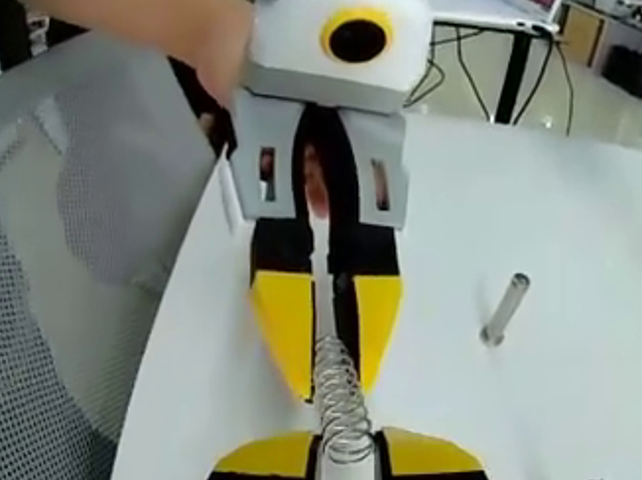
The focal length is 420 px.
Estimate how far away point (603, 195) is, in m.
0.420
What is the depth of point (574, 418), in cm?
22.0
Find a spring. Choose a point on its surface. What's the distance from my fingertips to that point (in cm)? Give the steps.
Where the fingertips would meet: at (344, 444), depth ≈ 12.5 cm
Spring: at (337, 386), depth ≈ 13.9 cm
Ahead = object depth - fingertip depth = 13.9 - 12.5 = 1.4 cm
Right of the fingertips ≈ -0.2 cm
Down from the fingertips ≈ -1.6 cm
Total distance = √(ahead² + right² + down²) = √(1.4² + (-0.2)² + (-1.6)²) = 2.1 cm
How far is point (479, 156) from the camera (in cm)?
45.5
